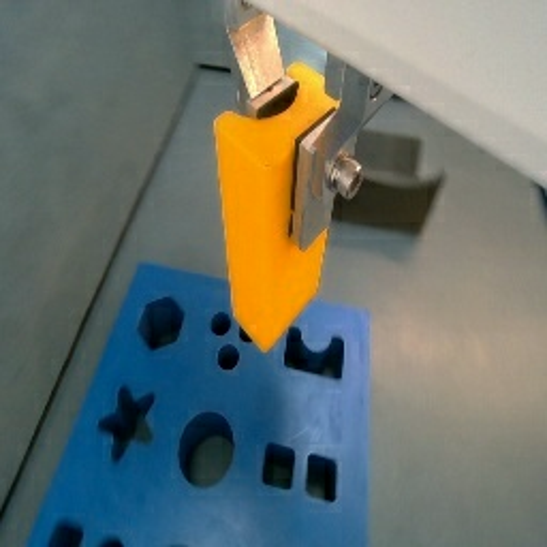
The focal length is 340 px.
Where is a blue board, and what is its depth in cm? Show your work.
Position in the image: (285, 428)
Opposite edges: (84, 405), (368, 405)
Size in pixels = 368 - 84 = 284 px
Physical size: about 23.1 cm
Distance from the camera = focal length * physical size / size in pixels = 340 * 23.1 / 284 = 27.7 cm
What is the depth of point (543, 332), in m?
0.359
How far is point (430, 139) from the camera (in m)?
0.508
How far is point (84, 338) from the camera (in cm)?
35.1
